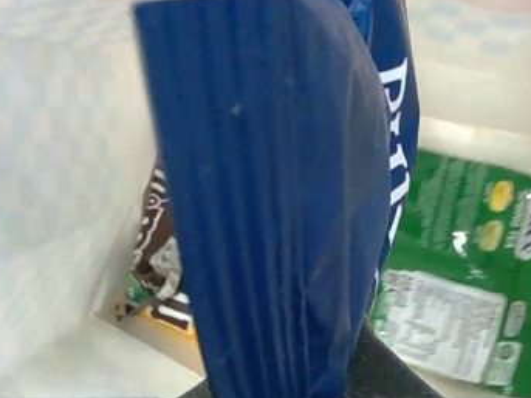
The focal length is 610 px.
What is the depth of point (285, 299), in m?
0.063
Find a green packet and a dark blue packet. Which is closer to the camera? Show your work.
Green packet: at (472, 291), depth ≈ 36.4 cm
Dark blue packet: at (282, 95), depth ≈ 5.5 cm
Depths: 5.5 < 36.4
Closer: dark blue packet
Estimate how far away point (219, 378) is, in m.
0.062
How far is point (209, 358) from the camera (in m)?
0.061
